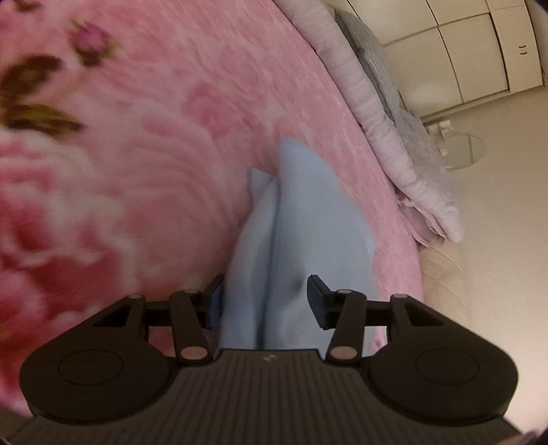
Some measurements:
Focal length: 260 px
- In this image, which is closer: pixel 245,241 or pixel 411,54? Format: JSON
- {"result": "pixel 245,241"}
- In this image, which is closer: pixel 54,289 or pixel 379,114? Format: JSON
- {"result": "pixel 54,289"}
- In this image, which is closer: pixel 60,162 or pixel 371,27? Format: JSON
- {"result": "pixel 60,162"}
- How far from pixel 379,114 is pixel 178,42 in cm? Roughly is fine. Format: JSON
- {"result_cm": 73}
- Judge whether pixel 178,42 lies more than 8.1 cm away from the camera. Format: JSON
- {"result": true}
